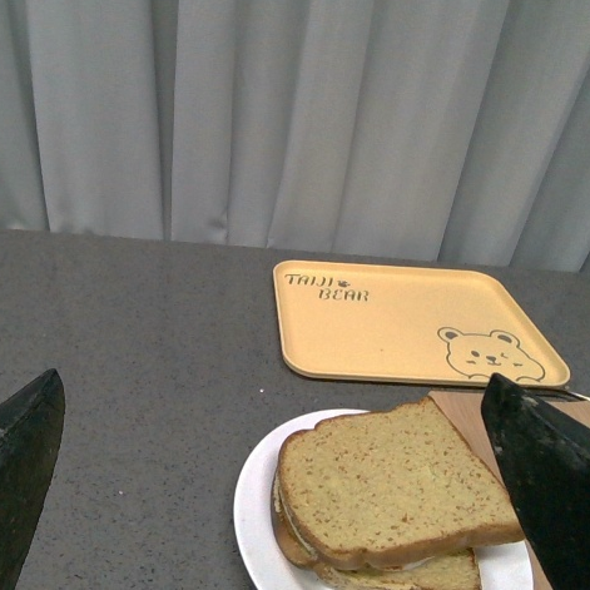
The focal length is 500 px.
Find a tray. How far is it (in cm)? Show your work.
Position in the image: (356, 321)
Opposite edges: (278, 317), (540, 332)
Apparent size = sqrt((540 - 278)^2 + (332 - 317)^2) = 262 px
Actual size ≈ 31.2 cm
Depth = focal length * actual size / apparent size = 500 * 31.2 / 262 = 59.5 cm
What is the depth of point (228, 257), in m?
0.72
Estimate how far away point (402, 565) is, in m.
0.31
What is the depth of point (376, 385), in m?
0.51
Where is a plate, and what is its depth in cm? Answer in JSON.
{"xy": [258, 534], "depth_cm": 34.0}
